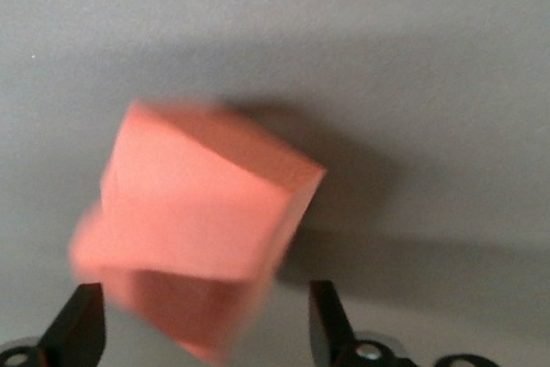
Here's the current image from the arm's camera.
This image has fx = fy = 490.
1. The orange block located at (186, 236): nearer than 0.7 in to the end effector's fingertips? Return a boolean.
False
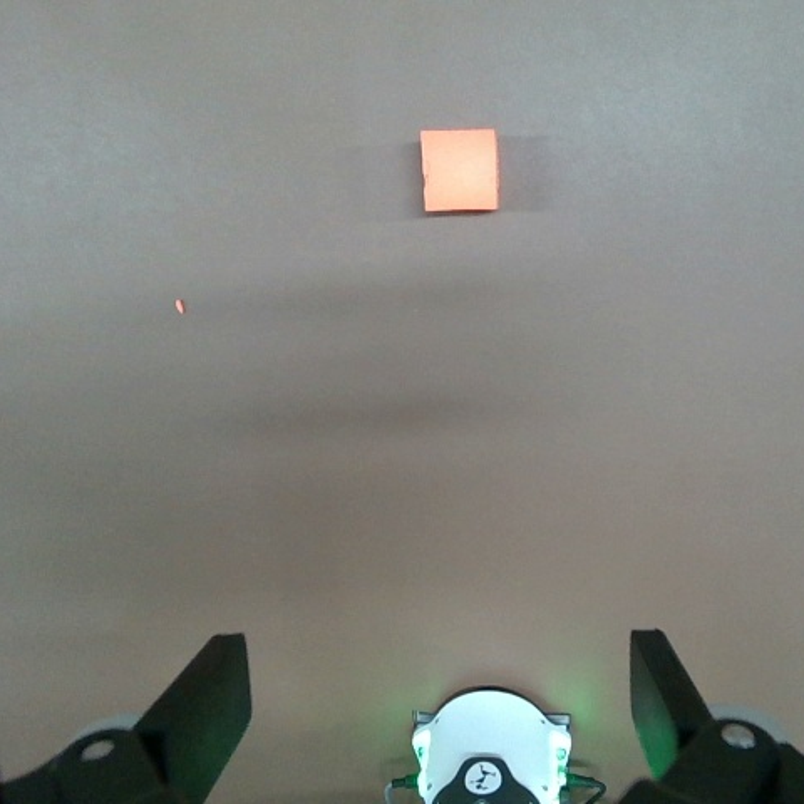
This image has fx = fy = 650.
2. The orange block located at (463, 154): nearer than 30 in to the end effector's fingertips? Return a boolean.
True
